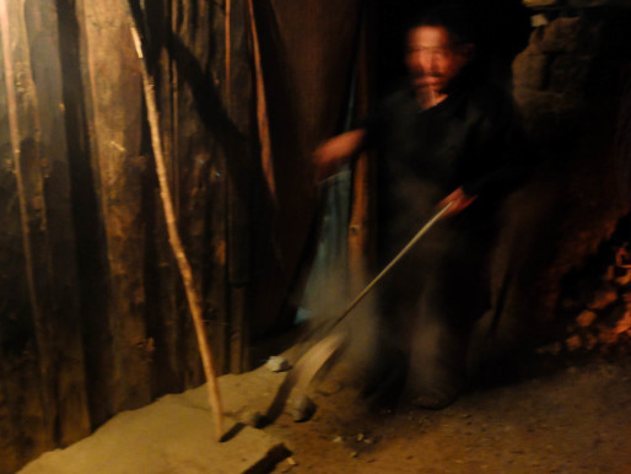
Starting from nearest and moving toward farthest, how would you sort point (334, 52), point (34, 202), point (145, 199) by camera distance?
point (34, 202), point (145, 199), point (334, 52)

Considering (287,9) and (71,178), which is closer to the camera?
(71,178)

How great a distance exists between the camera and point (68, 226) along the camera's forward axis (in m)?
3.08

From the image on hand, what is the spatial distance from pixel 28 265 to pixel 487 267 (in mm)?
2891

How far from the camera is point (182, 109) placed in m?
3.56

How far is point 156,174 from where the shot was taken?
351 cm

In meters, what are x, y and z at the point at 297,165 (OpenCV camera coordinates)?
(-0.13, -0.50, 4.37)

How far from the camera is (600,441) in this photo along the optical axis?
3790 mm

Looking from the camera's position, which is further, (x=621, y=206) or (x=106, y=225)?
(x=621, y=206)

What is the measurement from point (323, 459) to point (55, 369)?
5.09 feet

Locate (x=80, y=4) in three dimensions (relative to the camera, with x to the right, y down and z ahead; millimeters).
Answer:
(-1139, -1128, 2991)

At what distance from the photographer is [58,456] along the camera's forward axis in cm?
323

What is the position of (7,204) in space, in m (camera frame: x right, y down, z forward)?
(-1.40, -0.15, 2.80)

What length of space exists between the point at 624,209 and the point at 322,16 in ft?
8.82

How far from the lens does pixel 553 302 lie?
4.98 meters

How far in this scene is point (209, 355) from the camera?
343cm

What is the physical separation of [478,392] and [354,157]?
1.80 metres

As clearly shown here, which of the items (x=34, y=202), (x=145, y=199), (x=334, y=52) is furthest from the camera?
(x=334, y=52)

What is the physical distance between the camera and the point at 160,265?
11.9ft

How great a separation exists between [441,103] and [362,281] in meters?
1.55

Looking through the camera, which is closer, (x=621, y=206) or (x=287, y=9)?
(x=287, y=9)

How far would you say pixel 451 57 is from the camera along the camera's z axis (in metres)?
3.77

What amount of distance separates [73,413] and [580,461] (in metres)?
2.80
